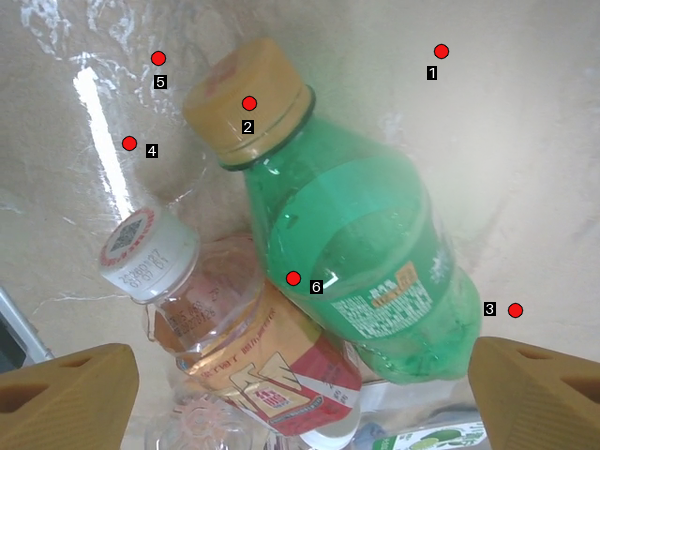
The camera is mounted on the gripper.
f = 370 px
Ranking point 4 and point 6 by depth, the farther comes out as point 4.
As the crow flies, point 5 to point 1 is 9.5 cm.
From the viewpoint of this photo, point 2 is 8.2 cm away.
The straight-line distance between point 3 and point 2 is 24.7 cm.
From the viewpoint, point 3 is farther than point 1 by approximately 12.3 cm.
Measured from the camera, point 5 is 11.4 cm away.
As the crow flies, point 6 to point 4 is 7.8 cm.
